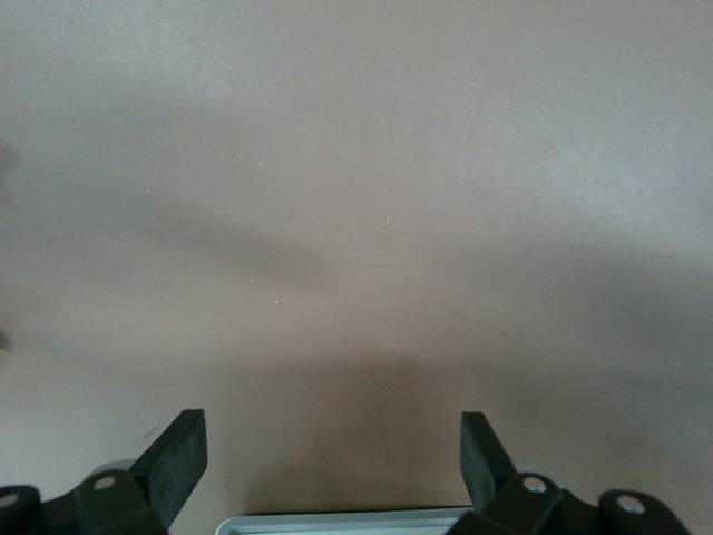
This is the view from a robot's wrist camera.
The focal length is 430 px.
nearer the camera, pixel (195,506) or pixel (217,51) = pixel (217,51)
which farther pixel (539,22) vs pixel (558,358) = pixel (558,358)
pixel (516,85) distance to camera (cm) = 29.7
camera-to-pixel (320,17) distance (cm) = 28.6
